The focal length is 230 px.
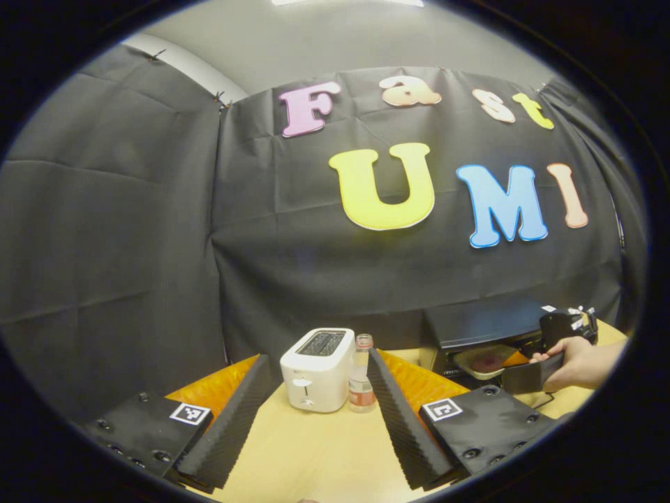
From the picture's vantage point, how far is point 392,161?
2.347 ft

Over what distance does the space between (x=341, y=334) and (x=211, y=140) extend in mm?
1057

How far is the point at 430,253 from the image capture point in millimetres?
681

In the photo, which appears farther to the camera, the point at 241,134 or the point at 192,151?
the point at 241,134

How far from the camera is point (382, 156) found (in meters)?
0.723

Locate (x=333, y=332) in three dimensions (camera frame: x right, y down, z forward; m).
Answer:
(0.001, 0.249, 0.572)

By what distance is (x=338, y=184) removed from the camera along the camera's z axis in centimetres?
74.6

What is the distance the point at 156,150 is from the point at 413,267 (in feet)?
3.335

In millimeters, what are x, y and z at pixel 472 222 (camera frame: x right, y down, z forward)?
(469, -112, 652)

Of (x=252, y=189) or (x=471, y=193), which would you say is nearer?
(x=471, y=193)

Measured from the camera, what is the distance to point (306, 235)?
0.745 metres

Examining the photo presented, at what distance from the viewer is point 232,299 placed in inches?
29.18

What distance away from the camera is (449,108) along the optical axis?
0.654 metres

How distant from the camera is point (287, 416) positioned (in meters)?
0.376

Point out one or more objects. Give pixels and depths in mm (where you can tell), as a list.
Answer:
- plate [483,360]
- oven [479,325]: 395 mm

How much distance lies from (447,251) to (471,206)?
203 millimetres

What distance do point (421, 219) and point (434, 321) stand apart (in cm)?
35.7

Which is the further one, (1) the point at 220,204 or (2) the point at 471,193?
(1) the point at 220,204
